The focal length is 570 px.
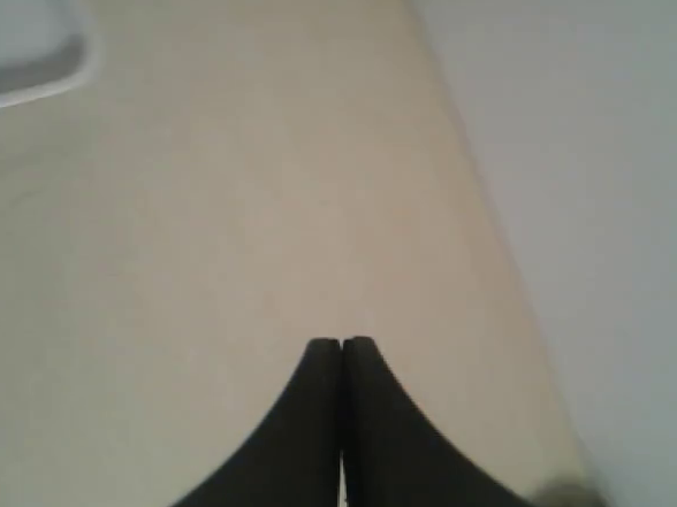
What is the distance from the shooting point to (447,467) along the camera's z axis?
2.84 inches

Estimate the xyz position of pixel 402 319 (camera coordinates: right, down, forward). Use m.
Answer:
(0.049, 0.050, 0.437)

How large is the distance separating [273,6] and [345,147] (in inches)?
4.24

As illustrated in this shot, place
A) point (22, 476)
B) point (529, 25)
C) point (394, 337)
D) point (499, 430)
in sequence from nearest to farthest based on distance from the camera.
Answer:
point (22, 476), point (529, 25), point (394, 337), point (499, 430)

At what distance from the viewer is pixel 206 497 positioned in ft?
0.219

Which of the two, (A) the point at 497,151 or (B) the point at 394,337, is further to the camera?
(A) the point at 497,151

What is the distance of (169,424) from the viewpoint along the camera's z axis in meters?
0.331

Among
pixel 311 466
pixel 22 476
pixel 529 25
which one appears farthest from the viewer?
pixel 529 25

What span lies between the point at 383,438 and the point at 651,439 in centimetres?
48.4

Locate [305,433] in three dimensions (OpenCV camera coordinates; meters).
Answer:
(-0.005, 0.025, 0.081)

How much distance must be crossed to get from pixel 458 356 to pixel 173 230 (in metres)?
0.261

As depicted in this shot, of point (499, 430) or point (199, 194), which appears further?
point (499, 430)

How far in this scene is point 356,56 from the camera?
417 millimetres

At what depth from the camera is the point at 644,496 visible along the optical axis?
515 mm

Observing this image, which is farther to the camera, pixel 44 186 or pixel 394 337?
pixel 394 337

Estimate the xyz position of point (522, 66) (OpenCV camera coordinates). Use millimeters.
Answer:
(132, -135, 404)

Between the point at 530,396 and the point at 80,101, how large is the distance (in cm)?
44.1

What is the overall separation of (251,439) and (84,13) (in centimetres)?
29.6

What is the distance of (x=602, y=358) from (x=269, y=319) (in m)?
0.288

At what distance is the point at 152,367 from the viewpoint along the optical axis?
32.4 cm

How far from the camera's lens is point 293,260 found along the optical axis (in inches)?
14.92

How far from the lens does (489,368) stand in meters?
0.496

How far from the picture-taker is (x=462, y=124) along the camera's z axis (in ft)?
1.578
